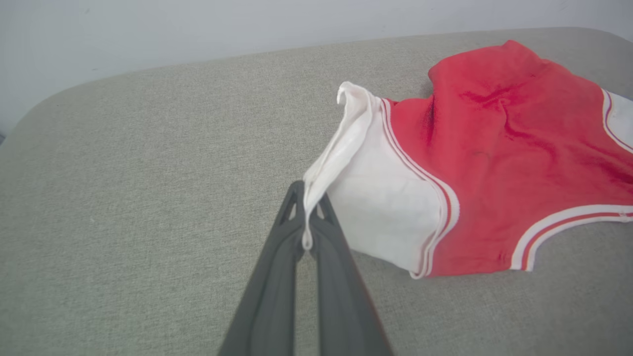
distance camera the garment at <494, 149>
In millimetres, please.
~228 mm
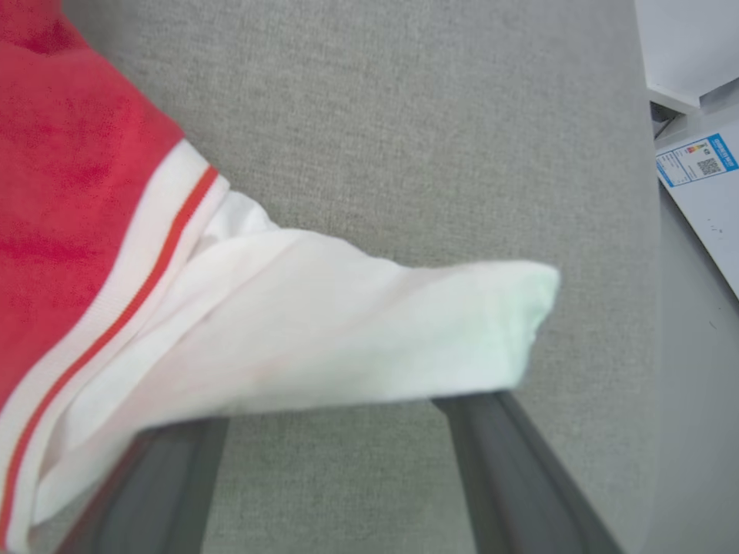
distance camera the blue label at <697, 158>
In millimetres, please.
~652 mm
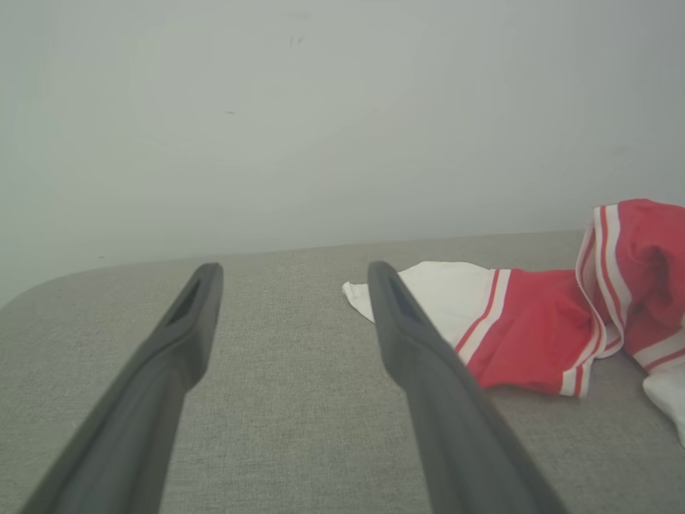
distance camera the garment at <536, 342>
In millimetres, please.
~274 mm
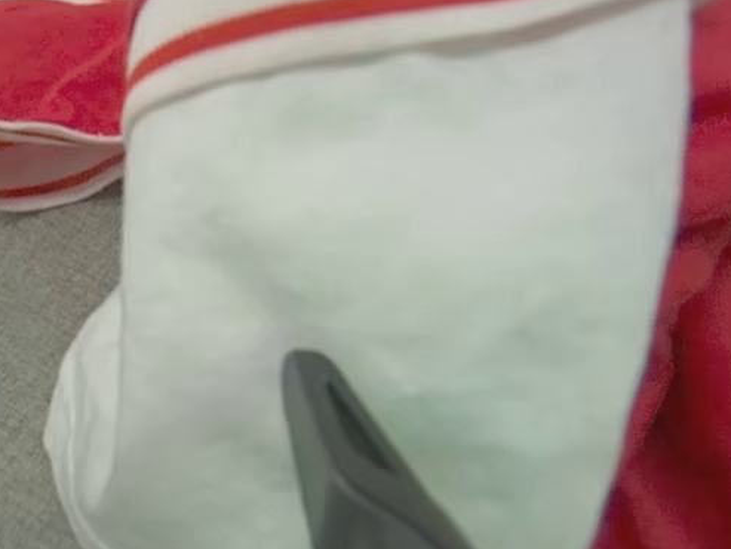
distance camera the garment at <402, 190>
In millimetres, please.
~101 mm
